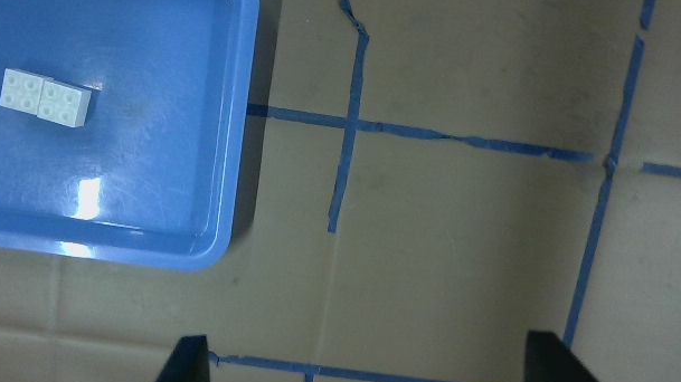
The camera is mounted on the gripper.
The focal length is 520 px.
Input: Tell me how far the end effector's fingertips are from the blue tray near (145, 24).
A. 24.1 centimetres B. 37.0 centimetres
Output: B
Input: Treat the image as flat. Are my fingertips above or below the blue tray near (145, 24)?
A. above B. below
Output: B
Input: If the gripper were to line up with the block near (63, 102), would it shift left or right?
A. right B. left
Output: B
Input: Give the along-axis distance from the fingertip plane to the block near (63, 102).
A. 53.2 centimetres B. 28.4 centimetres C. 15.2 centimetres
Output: B
